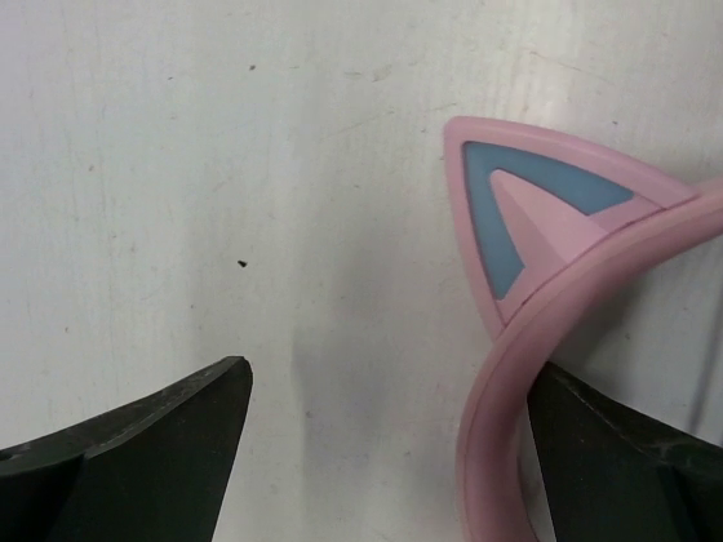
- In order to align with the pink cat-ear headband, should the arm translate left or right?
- Right.
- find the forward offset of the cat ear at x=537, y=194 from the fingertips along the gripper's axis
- 0.7 cm.
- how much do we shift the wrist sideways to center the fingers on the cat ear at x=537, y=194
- Right: 3.4 cm.
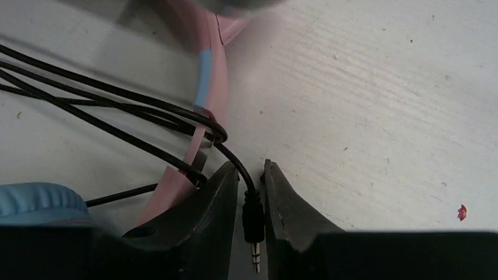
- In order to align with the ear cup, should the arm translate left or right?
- Left.
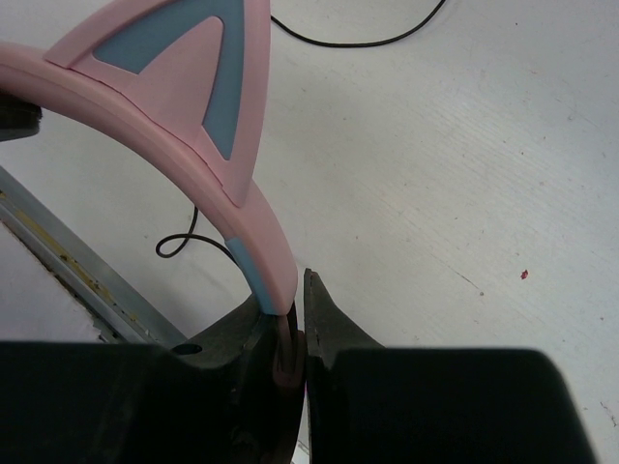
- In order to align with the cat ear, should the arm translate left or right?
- Left.
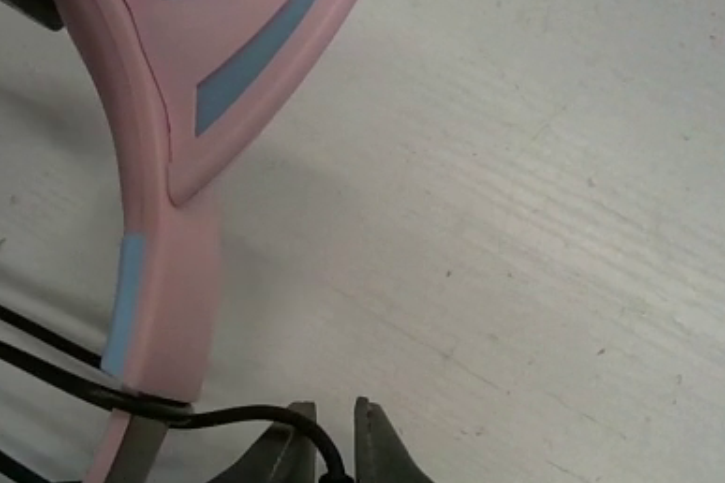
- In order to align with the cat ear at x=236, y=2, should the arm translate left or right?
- Left.
